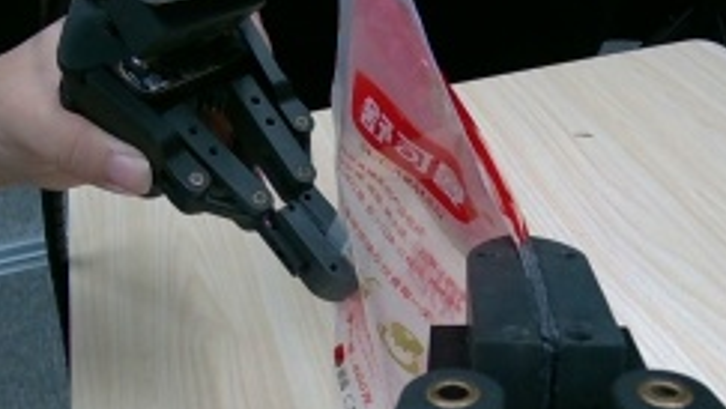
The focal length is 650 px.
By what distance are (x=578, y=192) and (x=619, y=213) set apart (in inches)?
1.37

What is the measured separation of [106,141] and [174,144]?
28 mm

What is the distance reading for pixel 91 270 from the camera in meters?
0.434

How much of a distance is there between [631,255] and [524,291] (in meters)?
0.350

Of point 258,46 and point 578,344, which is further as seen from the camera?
point 258,46

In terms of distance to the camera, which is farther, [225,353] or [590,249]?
[590,249]

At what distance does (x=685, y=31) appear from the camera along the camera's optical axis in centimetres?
146.2

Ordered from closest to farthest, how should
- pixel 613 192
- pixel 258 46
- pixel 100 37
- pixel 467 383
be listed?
pixel 467 383 < pixel 100 37 < pixel 258 46 < pixel 613 192

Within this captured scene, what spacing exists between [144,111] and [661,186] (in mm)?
365

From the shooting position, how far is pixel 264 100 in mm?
261

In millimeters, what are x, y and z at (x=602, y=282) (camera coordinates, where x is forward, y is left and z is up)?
(389, -150, -48)

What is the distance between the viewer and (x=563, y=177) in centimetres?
47.2

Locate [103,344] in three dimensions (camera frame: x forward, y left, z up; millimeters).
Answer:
(387, 144, -80)

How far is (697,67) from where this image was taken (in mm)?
589

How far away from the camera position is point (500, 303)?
86 mm

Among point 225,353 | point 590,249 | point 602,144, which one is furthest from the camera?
point 602,144

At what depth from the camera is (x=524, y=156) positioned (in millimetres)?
494

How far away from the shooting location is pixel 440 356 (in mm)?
89

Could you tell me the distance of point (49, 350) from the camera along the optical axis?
1.186 m

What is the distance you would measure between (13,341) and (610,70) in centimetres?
109.5

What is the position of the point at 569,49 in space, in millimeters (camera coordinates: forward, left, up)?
(1503, -487, 367)

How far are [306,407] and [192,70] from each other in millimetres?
182
